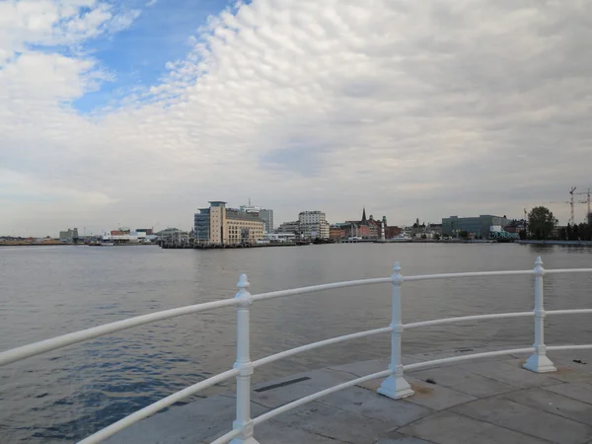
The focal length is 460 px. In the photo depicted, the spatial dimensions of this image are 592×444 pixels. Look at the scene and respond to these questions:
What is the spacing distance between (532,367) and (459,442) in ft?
8.34

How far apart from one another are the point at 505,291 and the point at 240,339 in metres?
33.8

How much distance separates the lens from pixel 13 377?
44.3ft

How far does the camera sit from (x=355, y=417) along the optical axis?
4211 millimetres

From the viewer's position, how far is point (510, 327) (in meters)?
19.8

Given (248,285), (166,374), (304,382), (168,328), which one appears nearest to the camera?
(248,285)

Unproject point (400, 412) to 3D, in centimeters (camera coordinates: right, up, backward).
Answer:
(97, -178, -431)

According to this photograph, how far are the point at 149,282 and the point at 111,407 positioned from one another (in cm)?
3546

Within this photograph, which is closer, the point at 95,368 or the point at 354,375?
the point at 354,375

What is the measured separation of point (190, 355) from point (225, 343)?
6.75 feet

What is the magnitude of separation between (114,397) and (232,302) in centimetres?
987

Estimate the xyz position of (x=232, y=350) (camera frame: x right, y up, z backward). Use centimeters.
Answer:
(-228, -461, -1659)

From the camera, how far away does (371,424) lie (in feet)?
13.3

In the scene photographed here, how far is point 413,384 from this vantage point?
5.13m

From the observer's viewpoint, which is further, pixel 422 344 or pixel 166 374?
pixel 422 344

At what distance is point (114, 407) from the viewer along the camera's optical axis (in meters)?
10.8

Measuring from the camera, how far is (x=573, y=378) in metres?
5.38

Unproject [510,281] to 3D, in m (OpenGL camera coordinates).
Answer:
(18.24, -5.07, -39.38)

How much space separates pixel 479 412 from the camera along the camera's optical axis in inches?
170

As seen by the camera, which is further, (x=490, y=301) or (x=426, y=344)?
(x=490, y=301)

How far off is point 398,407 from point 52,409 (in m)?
9.74

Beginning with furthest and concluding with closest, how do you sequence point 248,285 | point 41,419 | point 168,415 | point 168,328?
point 168,328 > point 41,419 > point 168,415 > point 248,285

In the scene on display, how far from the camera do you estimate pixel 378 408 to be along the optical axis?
14.6ft
